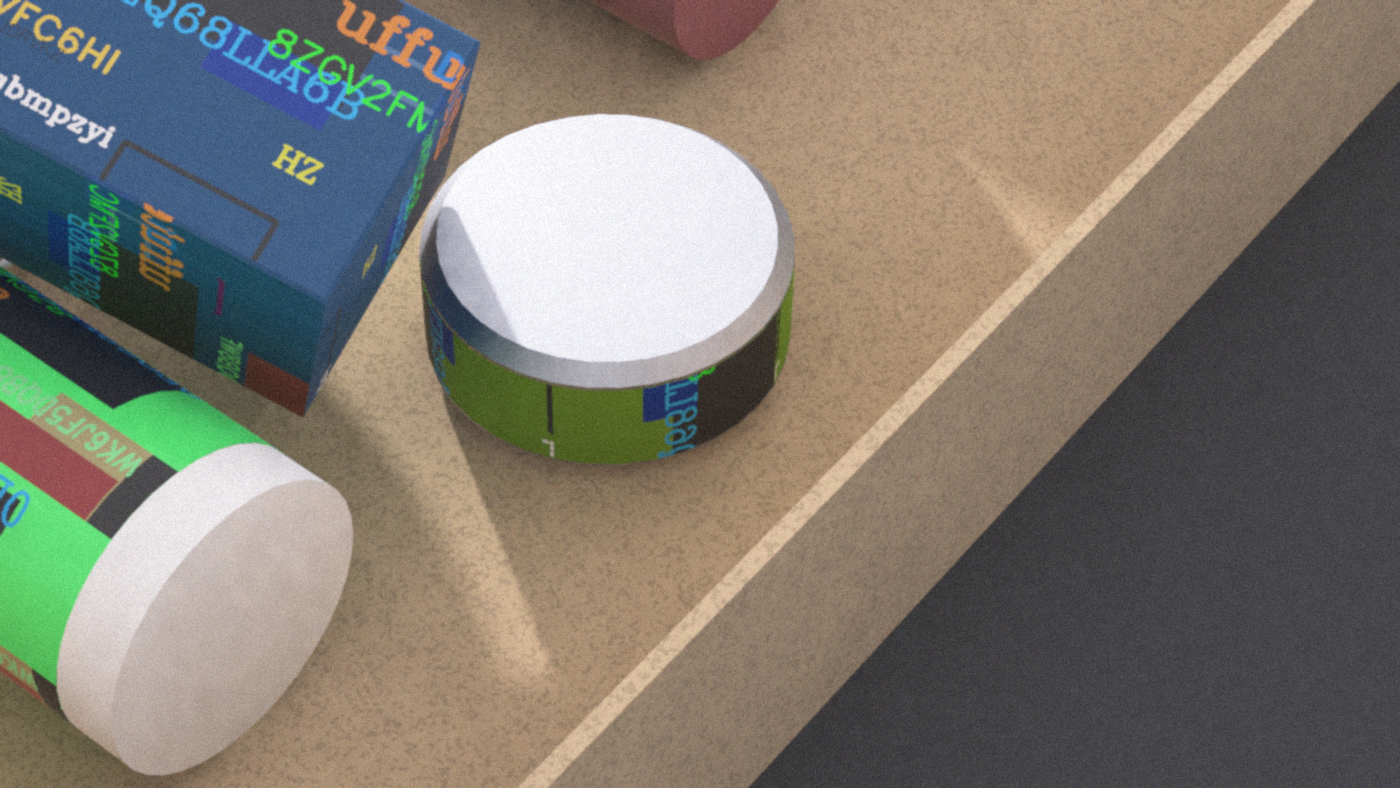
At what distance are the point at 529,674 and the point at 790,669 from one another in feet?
0.203

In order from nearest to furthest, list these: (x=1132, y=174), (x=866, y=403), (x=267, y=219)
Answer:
(x=267, y=219)
(x=1132, y=174)
(x=866, y=403)

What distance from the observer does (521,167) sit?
2.213 ft

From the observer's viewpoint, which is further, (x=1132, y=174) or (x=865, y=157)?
(x=865, y=157)

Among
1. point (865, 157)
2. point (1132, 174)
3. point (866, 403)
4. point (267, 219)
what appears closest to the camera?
point (267, 219)

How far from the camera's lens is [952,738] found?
2.034 feet

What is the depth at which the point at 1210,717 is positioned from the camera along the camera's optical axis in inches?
24.59

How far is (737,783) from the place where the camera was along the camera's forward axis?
1.983ft

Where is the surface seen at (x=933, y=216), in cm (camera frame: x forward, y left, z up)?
(71.5, -5.7, 4.3)

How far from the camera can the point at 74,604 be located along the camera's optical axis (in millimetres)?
565

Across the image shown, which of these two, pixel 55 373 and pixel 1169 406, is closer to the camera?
pixel 55 373

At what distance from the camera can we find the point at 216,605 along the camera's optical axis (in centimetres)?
57.8

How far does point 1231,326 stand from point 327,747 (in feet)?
0.783

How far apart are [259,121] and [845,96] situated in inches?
7.85

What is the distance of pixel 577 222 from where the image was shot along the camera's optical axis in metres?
0.663

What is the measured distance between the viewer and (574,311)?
646mm

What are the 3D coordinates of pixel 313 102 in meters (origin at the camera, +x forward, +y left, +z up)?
(0.592, 0.078, 0.059)

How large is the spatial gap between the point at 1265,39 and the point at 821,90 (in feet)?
0.431

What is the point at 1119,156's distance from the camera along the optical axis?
73.0 centimetres

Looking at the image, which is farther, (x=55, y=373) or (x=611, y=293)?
(x=611, y=293)

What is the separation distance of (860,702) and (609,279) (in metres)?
0.109

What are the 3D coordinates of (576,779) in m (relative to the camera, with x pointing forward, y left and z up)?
(0.531, 0.022, -0.070)

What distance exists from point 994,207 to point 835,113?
0.163 feet
